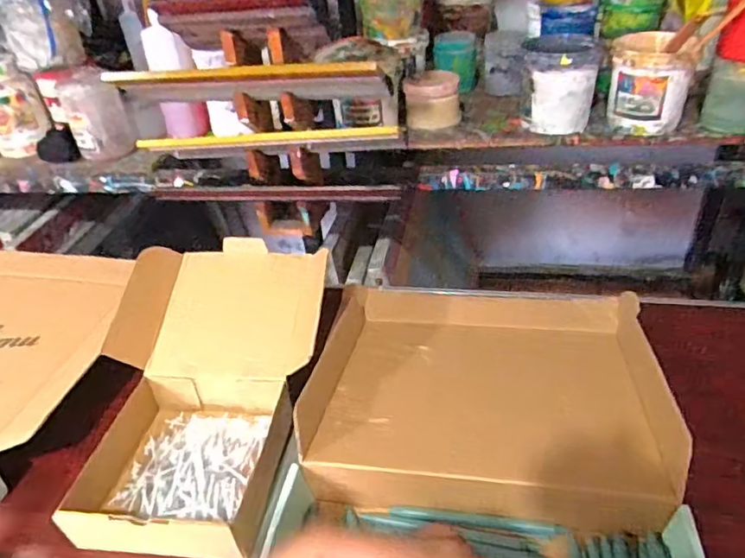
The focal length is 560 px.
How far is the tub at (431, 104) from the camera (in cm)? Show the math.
Endpoints: (431, 70), (431, 131)
True span ≈ 10.6 cm
Apparent span = 131 - 70 = 61 px
Depth = focal length * true span / apparent span = 560 * 10.6 / 61 = 97.3 cm
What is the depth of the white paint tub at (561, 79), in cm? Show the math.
Endpoints: (561, 34), (561, 135)
True span ≈ 16.3 cm
Apparent span = 135 - 34 = 101 px
Depth = focal length * true span / apparent span = 560 * 16.3 / 101 = 90.4 cm
